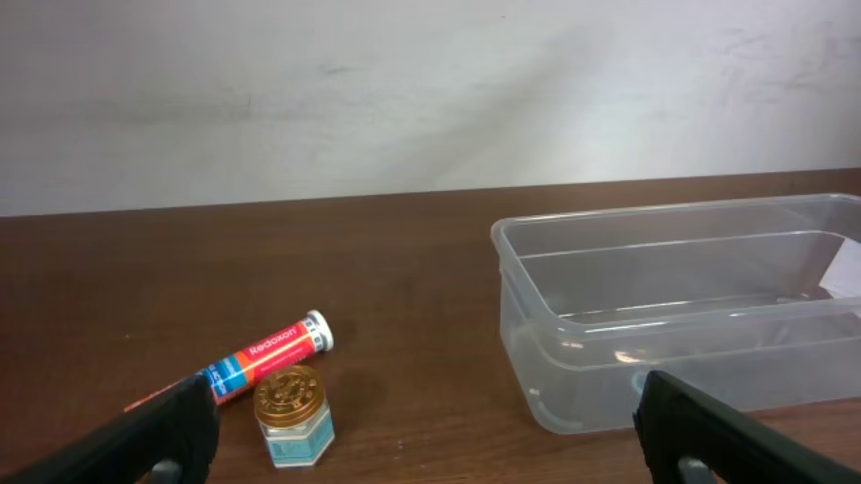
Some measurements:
[request] Give the small gold-lidded jar's location relative to the fingertip point as (x, y, z) in meters; axes follow the camera with x right, y down, z forward.
[reply] (-0.082, 0.063, 0.160)
